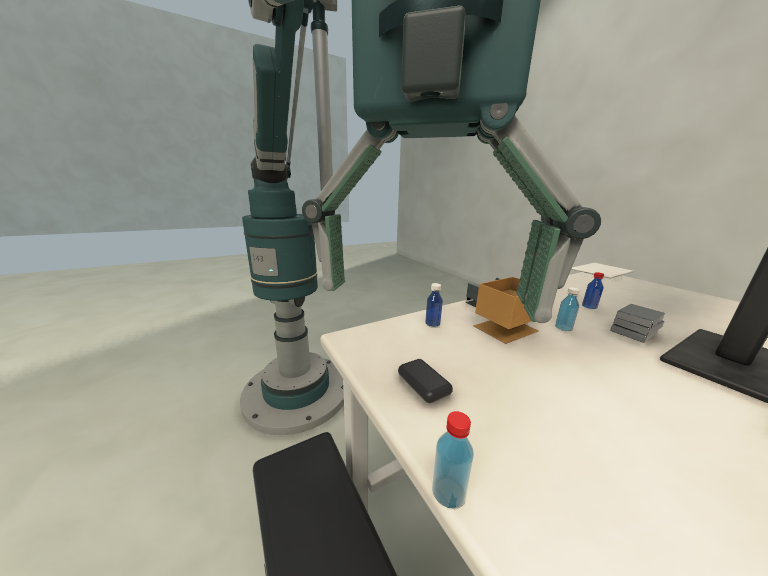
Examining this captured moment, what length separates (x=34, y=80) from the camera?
5114 millimetres

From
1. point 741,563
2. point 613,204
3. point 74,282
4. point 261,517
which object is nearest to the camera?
point 741,563

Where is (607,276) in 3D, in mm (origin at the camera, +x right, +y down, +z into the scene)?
(935, -48, 1151)

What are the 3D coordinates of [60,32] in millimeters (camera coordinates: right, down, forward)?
(-5992, -4732, 5096)

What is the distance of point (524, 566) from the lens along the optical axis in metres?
0.26

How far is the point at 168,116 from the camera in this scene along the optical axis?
20.201ft

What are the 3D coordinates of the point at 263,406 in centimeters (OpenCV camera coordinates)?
(-59.6, 58.7, 136.2)

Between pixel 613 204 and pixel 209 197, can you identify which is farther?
pixel 209 197

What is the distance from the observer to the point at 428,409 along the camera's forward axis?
445 millimetres

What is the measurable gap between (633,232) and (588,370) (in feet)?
6.90

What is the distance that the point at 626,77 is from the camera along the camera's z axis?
1.91m

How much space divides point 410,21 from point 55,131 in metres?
8.87

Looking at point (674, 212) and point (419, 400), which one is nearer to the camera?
point (419, 400)

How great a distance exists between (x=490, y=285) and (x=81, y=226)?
878.0 cm

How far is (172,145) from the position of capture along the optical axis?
20.791ft

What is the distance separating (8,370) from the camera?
1647mm

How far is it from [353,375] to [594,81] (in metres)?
2.83

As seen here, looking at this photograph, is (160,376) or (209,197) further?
(209,197)

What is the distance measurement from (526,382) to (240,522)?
3.477ft

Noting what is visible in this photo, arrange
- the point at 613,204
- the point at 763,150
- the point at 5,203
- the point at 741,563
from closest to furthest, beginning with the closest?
the point at 741,563 < the point at 763,150 < the point at 613,204 < the point at 5,203

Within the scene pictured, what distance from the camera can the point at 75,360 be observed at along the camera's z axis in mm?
1753

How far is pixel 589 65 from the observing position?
81.84 inches

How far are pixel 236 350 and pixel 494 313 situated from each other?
1823mm
